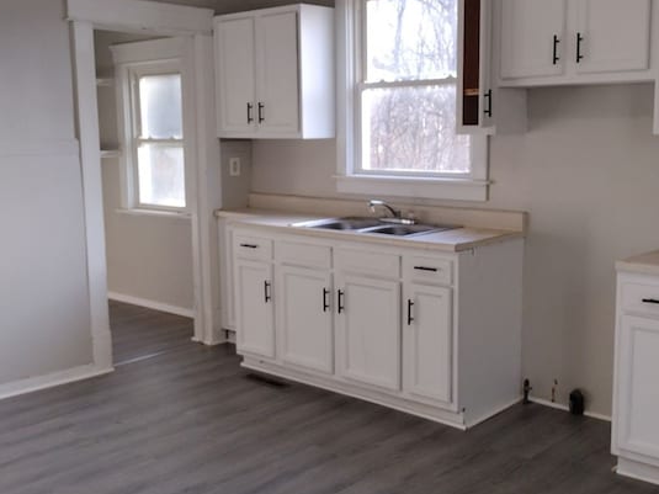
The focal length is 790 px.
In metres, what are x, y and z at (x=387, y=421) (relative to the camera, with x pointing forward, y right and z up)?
(3.79, 0.28, -0.84)

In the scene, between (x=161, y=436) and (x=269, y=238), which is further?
(x=269, y=238)

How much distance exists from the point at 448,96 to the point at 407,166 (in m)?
0.48

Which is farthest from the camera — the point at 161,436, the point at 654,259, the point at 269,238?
the point at 269,238

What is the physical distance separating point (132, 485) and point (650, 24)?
2.79 m

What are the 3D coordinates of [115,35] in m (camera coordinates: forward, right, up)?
(6.14, -1.66, 1.65)

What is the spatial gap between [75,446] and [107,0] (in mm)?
2450

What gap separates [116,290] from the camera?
21.5ft

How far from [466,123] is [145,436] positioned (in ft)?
6.82

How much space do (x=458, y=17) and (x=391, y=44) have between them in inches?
32.1

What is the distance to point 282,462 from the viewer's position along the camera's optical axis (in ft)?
11.0

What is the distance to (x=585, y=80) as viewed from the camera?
133 inches

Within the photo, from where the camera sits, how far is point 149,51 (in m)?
5.89

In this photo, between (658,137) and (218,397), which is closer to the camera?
(658,137)

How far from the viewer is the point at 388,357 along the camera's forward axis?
387 cm

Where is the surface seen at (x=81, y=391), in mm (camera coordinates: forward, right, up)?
(4303, -1346, -784)

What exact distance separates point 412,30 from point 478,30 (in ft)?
2.52

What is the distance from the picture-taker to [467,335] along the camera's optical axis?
143 inches

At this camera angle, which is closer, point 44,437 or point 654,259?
point 654,259

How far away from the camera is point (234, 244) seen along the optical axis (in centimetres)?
461

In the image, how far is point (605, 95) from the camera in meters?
3.58

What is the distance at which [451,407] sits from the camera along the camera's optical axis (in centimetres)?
366

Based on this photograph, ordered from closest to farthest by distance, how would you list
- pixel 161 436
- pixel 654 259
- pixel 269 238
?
pixel 654 259, pixel 161 436, pixel 269 238
